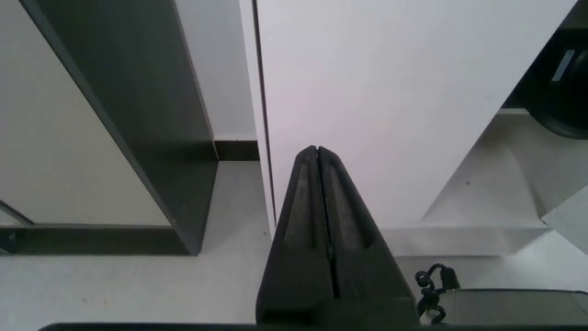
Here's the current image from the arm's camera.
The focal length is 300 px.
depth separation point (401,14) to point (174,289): 35.5 centimetres
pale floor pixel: (230,275)
